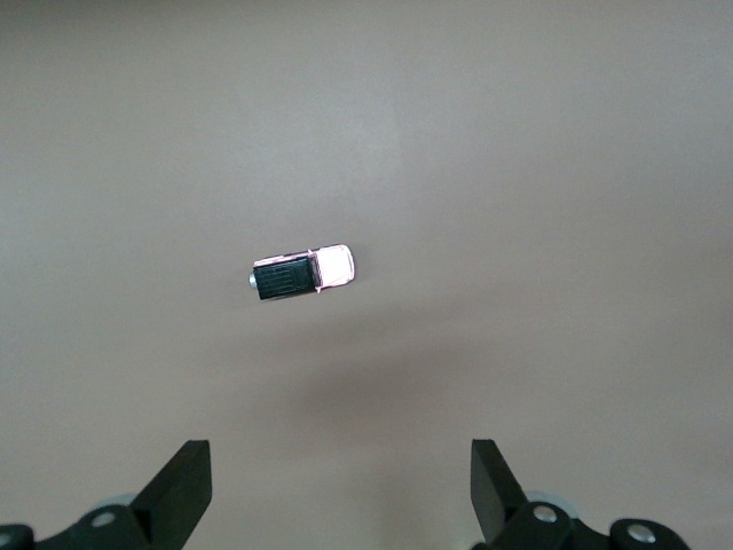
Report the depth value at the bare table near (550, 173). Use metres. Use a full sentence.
Seen from the camera, the bare table near (550, 173) lies at a depth of 0.581 metres.
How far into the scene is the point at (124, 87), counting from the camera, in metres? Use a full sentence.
Looking through the camera, the point at (124, 87) is about 0.556 metres away.
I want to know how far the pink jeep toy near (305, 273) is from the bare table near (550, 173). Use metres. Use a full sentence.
The segment joining the pink jeep toy near (305, 273) and the bare table near (550, 173) has a length of 0.345 metres.
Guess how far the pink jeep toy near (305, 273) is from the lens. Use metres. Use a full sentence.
Relative to the camera, the pink jeep toy near (305, 273) sits at a depth of 0.557 metres.
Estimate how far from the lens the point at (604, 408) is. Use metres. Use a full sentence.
The point at (604, 408) sits 0.630 metres from the camera.
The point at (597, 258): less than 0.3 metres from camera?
no
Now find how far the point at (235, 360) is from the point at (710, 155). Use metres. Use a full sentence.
Between the point at (710, 155) and the point at (235, 360), the distance is 0.694 metres.
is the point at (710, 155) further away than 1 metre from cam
no
